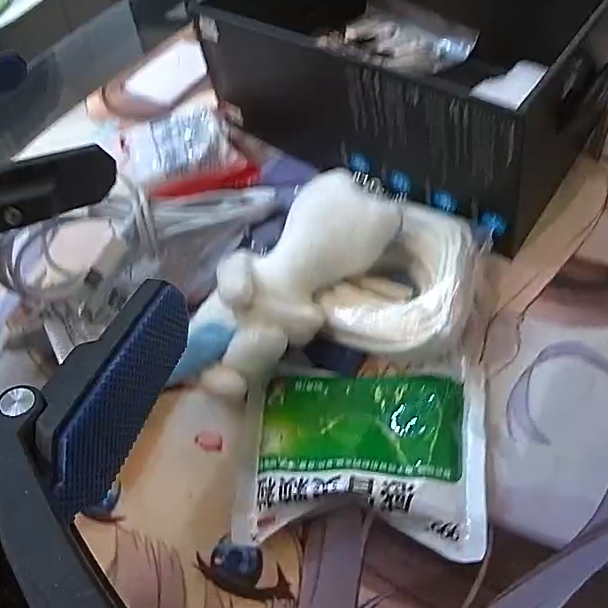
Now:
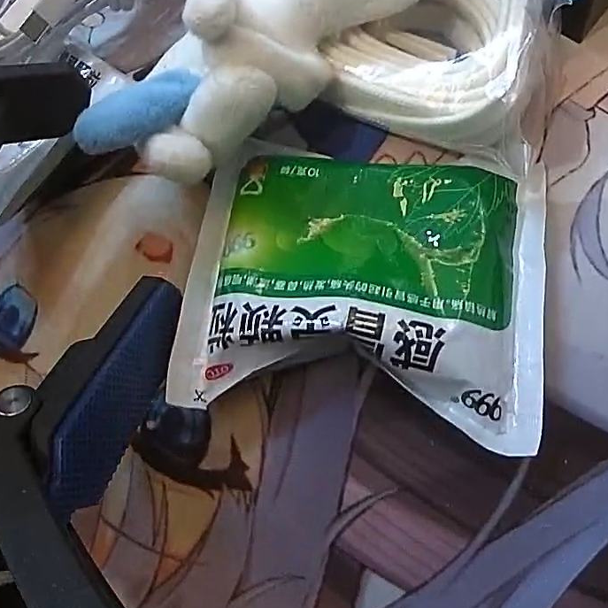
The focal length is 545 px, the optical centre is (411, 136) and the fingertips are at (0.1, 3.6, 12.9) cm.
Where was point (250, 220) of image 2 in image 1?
[278, 422]
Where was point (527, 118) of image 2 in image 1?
[467, 335]
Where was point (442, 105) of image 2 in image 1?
[403, 337]
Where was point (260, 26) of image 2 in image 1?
[271, 291]
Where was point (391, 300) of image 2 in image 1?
[378, 469]
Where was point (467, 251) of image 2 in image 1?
[429, 432]
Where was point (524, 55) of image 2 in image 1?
[456, 296]
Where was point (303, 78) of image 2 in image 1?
[304, 326]
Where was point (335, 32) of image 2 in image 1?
[324, 285]
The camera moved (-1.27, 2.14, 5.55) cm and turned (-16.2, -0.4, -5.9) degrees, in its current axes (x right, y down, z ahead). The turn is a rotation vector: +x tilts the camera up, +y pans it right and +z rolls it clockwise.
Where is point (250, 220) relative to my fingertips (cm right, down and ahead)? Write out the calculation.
In image 1: (278, 422)
Lens distortion: too large to triangulate
Estimated depth ≈ 11.6 cm
Right of the camera ≈ -3.6 cm
Down from the camera ≈ 1.9 cm
Offset = (right, down, depth) - fingertips = (-3.6, 1.9, 11.6) - (0.1, 3.6, 12.9) = (-3.7, -1.7, -1.3) cm
Is that point where the fingertips would close? no
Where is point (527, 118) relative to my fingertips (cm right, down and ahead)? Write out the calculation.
In image 1: (467, 335)
Lens distortion: small
With the camera's turn undone = (467, 335) rotated by (16.2, 0.4, 5.9) degrees = (456, 178)
Parallax in x = 456 - 527 = -71 px
Pixels from centre = 456 - 411 = 45 px
Depth = (focal length * move right - pixels from centre * move ahead) / parallax = (545 * (-1.27) - 45 * 5.55) / (-71) = (-692.15 - 249.75) / (-71) = -941.9 / (-71) = 13.3 cm
Right of the camera = (x - centre x) * depth / focal length = (527 - 411) * 13.3 / 545 = 2.8 cm
Down from the camera = (y - centre y) * depth / focal length = (118 - 136) * 13.3 / 545 = -0.4 cm
Offset = (right, down, depth) - fingertips = (2.8, -0.4, 13.3) - (0.1, 3.6, 12.9) = (2.7, -4.0, 0.4) cm
Is that point where the fingertips would close? no
